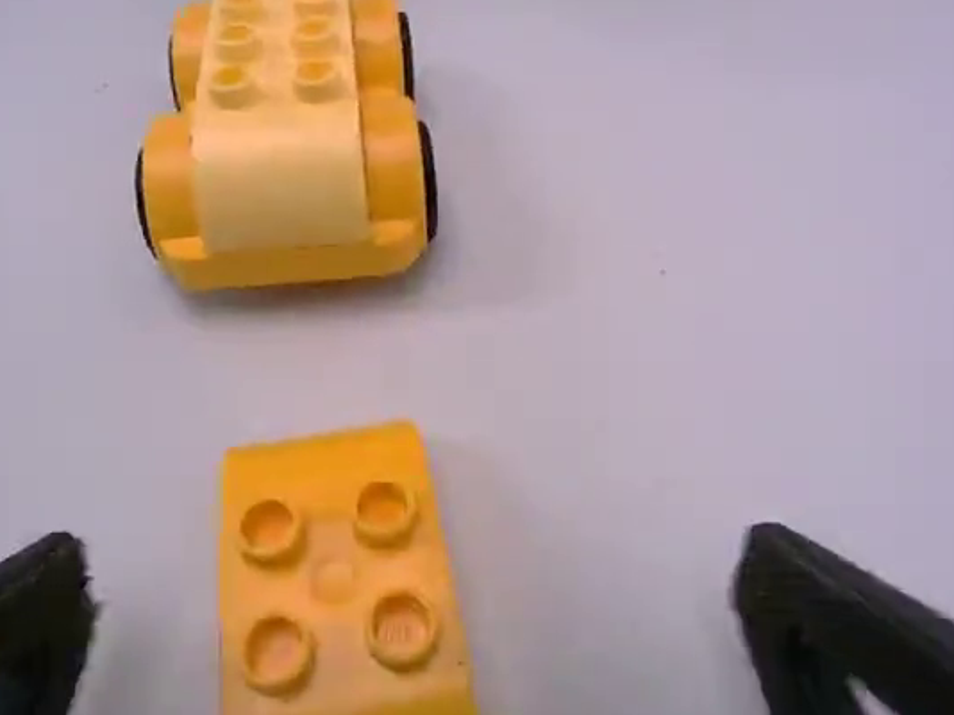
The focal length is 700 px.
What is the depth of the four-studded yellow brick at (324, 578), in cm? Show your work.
True size ≈ 3.2 cm
Edge pixels: (218, 580), (450, 577)
Size in pixels = √((450 − 218)² + (580 − 577)²) = 232 px
Distance from the camera = focal length × true size / size in pixels = 700 × 3.2 / 232 = 9.7 cm
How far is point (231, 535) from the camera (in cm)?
9.8
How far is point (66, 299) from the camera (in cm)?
15.6
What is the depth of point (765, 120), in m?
0.196
